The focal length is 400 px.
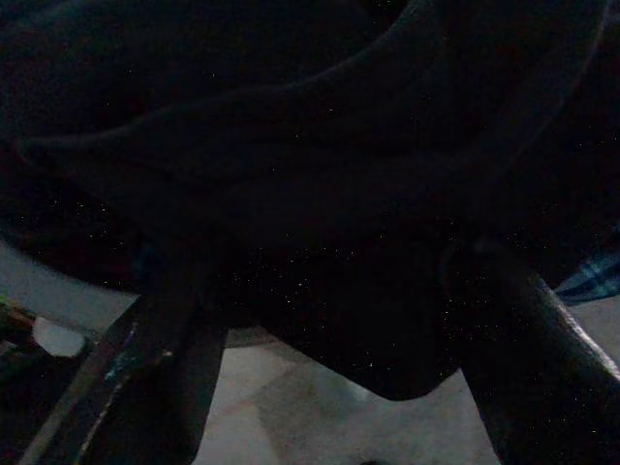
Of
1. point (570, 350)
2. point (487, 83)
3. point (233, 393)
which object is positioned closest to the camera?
point (570, 350)

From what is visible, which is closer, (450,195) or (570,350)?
(570,350)

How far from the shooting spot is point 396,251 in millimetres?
88

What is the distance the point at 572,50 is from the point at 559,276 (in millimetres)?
48

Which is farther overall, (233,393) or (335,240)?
(233,393)

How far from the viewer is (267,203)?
84mm

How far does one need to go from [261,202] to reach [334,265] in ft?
0.075

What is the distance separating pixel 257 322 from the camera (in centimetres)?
9.2

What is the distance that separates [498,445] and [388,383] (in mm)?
29

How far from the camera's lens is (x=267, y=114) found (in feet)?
0.252

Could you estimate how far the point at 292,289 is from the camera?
0.307ft

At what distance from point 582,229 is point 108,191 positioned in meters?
0.106

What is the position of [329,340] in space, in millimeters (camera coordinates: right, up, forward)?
(4, -26, 94)

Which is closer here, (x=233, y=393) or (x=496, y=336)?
(x=496, y=336)

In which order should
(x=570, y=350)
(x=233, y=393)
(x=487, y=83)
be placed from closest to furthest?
(x=570, y=350), (x=487, y=83), (x=233, y=393)

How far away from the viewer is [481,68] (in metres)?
0.080

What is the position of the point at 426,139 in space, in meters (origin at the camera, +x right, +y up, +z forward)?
(0.024, 0.020, 0.081)

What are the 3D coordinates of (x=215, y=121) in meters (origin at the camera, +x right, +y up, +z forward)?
(-0.020, 0.023, 0.078)

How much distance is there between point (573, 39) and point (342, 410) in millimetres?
626

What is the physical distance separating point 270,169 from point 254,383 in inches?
25.36

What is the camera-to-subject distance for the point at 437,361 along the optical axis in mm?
91

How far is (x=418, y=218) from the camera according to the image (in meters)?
0.085

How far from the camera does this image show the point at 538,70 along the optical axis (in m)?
0.078
